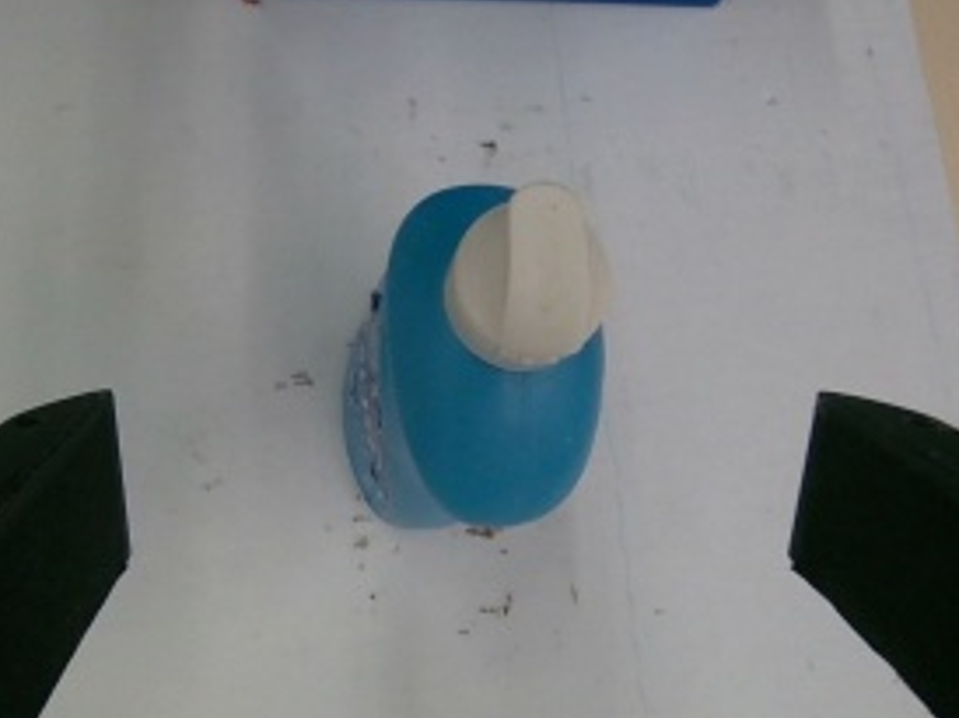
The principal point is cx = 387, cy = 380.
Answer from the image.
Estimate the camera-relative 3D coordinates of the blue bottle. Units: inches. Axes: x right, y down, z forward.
0.7, -0.3, 6.2

